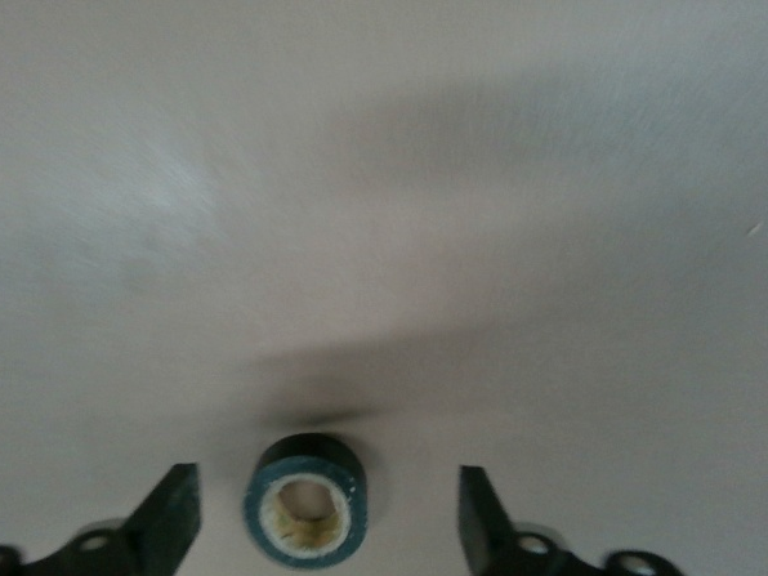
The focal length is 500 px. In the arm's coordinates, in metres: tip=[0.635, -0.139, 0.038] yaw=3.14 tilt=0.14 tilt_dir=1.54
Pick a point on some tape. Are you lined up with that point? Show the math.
Tape: pixel (306, 501)
Going straight down, the gripper lands at: (332, 466)
Offset right in the image ≈ -0.013 m
Offset up in the image ≈ -0.026 m
Image right, in the arm's axes = (cos(yaw), sin(yaw)) = (cos(3.14), sin(3.14)) = (-1.000, 0.002)
Image up, in the arm's axes = (-sin(yaw), cos(yaw)) = (-0.002, -1.000)
Move = offset right * image right + offset up * image up = -0.013 * (-1.000, 0.002) + (-0.026) * (-0.002, -1.000) = (0.013, 0.026) m
Goal = tip + move = (0.635, -0.139) + (0.013, 0.026) = (0.648, -0.113) m
Length of the move = sqrt(0.013^2 + 0.026^2) = 0.029 m
Lined up (within 0.02 m)? 0.029 >= 0.02, so no
